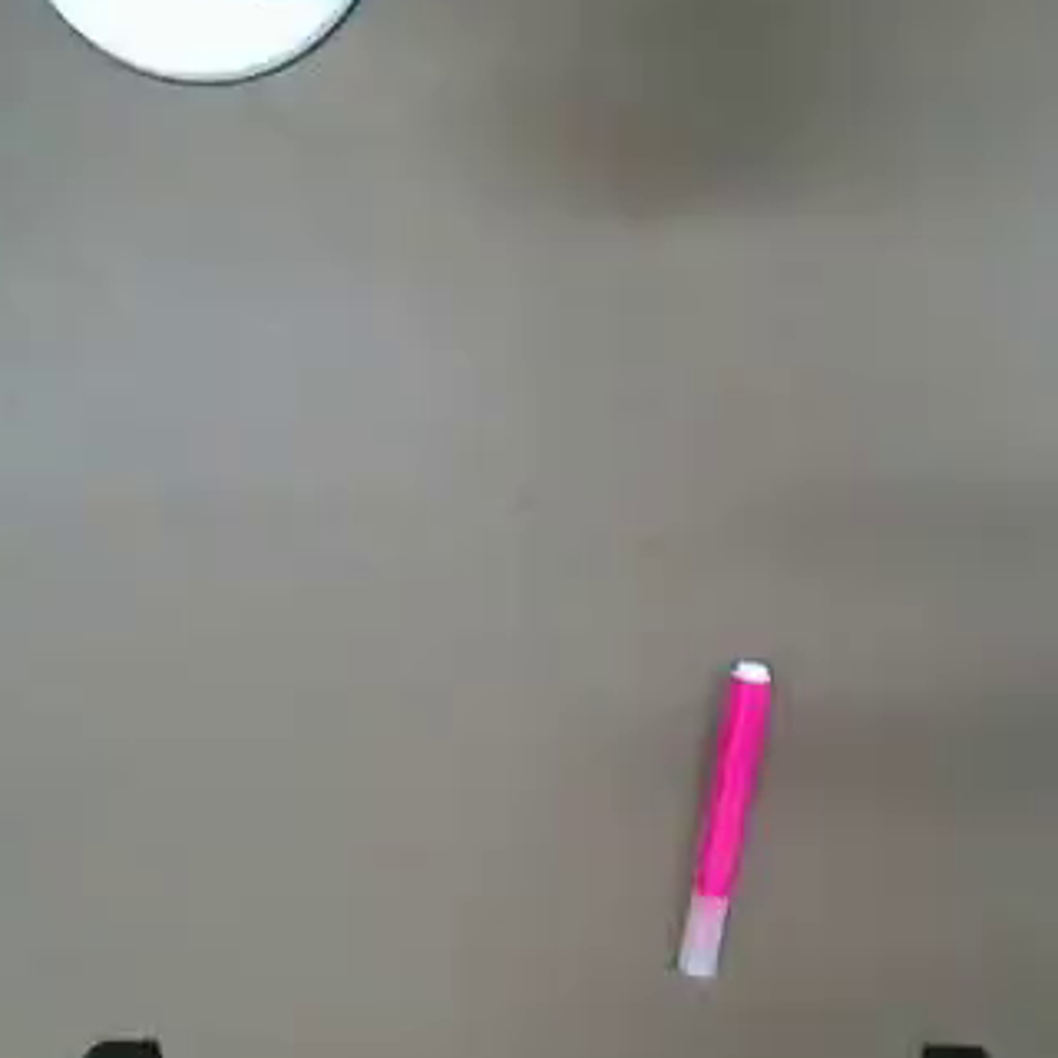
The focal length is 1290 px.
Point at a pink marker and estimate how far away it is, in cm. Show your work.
Location: (729, 821)
Edge pixels: (695, 978), (754, 662)
Span in the image = √((754 - 695)² + (978 - 662)²) = 321 px
Real span ≈ 13.4 cm
Depth = focal length · real span / span in the image = 1290 · 13.4 / 321 = 53.9 cm
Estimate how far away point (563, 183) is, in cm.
49.2
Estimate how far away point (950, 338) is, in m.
0.50
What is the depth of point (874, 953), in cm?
54.1
